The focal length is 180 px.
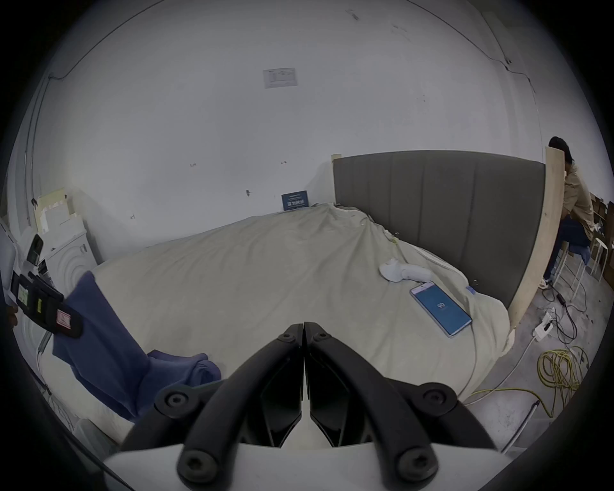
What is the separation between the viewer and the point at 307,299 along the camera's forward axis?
40.3cm

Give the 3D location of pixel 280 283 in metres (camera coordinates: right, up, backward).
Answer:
(-0.071, -0.099, -0.471)

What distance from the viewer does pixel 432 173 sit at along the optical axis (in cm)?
37.0

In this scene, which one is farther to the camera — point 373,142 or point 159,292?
point 373,142

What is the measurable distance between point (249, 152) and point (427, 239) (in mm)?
1108

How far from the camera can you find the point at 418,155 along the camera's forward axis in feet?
1.33

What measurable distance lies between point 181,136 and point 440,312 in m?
1.53

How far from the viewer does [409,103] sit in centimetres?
108.3

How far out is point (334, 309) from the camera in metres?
0.36

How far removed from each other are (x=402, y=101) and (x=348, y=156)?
2.551ft

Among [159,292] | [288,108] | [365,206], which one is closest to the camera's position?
[159,292]

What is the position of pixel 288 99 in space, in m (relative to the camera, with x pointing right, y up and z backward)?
(-0.126, 0.979, -0.955)

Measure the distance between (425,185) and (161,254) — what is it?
1226 mm

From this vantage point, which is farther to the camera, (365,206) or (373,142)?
(373,142)

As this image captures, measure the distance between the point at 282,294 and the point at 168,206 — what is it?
117.7 cm

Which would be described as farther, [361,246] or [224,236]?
[224,236]

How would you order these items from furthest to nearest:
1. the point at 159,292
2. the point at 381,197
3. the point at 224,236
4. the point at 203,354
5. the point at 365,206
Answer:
the point at 224,236 > the point at 365,206 > the point at 381,197 > the point at 159,292 > the point at 203,354

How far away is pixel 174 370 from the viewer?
21.0cm

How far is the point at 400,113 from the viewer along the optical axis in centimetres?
111.7

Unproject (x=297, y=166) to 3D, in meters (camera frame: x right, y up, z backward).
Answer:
(-0.064, 0.541, -1.154)

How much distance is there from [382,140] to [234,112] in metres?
1.10

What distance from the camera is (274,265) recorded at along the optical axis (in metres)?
0.56

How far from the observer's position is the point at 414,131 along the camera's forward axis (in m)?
1.20
